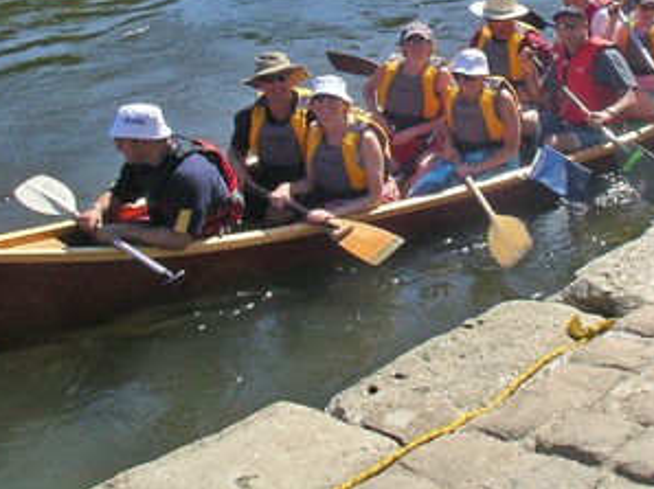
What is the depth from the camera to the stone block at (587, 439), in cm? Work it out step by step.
Edges: (535, 447), (639, 428)
True span parallel to the image plane ≈ 37.9 cm
Span in the image = √((639 - 535)² + (447 - 428)²) = 106 px
Focal length ≈ 1220 px
Distance from the camera = focal length × true span / span in the image = 1220 × 37.9 / 106 = 436.2 cm
